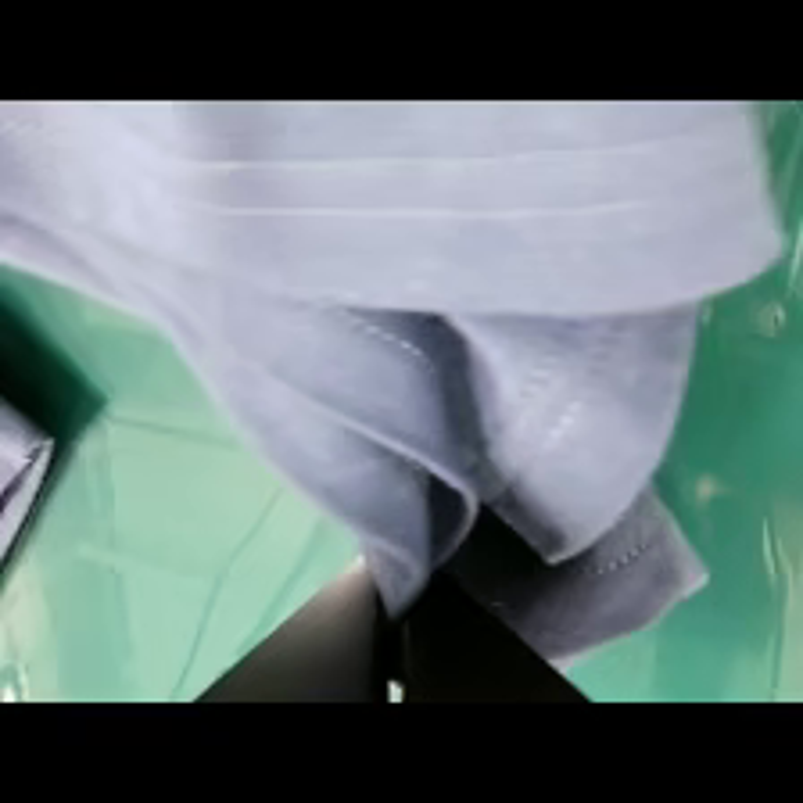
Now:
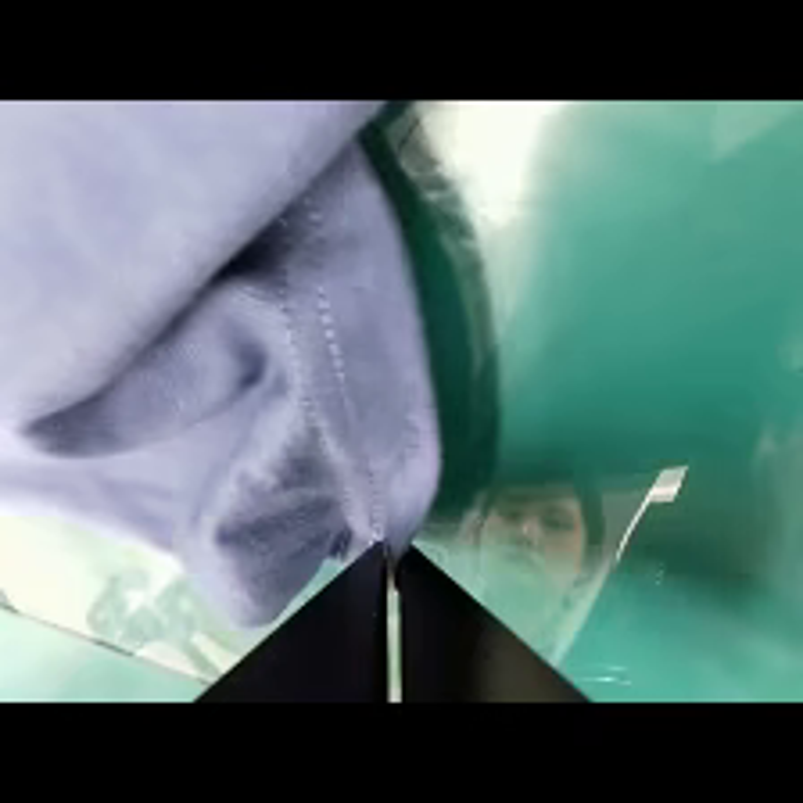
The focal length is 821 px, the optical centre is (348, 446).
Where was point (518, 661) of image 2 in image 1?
on the gripper
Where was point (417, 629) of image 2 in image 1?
on the gripper
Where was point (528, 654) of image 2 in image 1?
on the gripper
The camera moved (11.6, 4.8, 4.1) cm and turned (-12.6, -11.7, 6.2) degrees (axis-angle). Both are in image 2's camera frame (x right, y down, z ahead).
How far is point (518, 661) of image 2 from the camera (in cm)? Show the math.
Match in image 1: it moves with the camera, so can't triangulate
Estimated depth ~ 11.7 cm
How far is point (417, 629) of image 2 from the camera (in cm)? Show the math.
Match in image 1: it moves with the camera, so can't triangulate
Estimated depth ~ 14.6 cm
